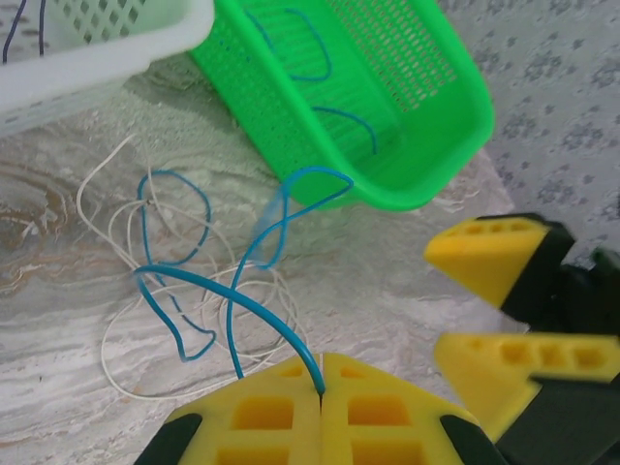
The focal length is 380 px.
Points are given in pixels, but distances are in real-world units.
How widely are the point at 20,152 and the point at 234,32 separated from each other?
0.483ft

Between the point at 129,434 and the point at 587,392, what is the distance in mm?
219

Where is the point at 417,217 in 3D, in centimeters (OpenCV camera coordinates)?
(11.2, -1.7, 41.7)

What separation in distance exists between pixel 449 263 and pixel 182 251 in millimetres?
173

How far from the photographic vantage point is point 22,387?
19.1 centimetres

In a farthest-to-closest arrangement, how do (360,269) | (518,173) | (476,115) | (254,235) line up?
(518,173)
(476,115)
(360,269)
(254,235)

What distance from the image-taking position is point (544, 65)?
539mm

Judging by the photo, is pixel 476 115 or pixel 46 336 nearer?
pixel 46 336

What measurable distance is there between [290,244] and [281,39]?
0.710 ft

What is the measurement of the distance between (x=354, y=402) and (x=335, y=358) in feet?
0.056

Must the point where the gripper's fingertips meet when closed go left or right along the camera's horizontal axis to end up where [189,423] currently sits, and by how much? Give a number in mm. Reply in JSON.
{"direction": "left", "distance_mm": 21}

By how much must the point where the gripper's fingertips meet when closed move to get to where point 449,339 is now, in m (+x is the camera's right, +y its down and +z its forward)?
(0.052, 0.007, 0.058)

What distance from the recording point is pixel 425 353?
357mm

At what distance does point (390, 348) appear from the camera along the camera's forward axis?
0.335 m

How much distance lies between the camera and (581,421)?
0.418ft

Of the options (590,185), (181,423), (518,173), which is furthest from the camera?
(518,173)

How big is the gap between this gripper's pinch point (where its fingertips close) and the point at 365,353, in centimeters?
23.8

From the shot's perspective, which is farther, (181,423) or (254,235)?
(254,235)

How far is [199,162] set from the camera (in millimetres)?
290

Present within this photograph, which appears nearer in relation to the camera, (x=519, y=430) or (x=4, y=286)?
(x=519, y=430)

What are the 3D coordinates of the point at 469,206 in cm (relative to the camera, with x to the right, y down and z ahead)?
(19.8, -3.4, 48.6)

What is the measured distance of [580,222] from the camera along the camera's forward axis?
565 mm

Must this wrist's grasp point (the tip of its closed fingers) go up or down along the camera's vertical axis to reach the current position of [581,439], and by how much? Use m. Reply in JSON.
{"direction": "down", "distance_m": 0.037}

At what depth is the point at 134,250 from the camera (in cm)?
24.3

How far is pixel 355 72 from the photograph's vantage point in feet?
1.416

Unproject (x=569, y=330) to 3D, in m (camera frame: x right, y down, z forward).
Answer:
(0.132, 0.051, 0.195)

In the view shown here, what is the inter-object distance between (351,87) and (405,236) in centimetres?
17.5
